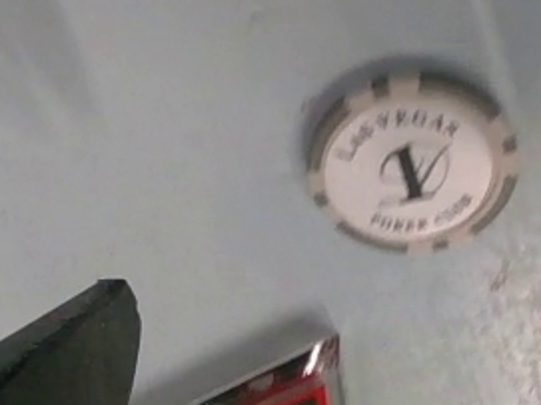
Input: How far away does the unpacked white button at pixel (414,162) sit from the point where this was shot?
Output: approximately 16.2 centimetres
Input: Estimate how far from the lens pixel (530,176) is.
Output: approximately 16.3 centimetres
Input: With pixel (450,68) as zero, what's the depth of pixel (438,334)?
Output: approximately 4.0 centimetres
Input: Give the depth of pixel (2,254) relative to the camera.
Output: approximately 18.6 centimetres
